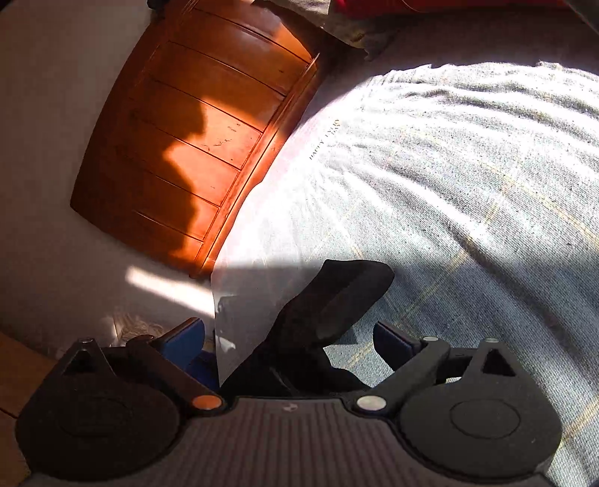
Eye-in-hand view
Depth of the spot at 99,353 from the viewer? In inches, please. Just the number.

2.8

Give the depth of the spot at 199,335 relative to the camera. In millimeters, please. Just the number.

128

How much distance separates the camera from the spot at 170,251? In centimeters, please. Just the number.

86.1

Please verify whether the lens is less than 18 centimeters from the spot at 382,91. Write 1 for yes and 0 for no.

0

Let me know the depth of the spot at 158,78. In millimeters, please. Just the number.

589

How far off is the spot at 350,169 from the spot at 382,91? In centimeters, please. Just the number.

10.7

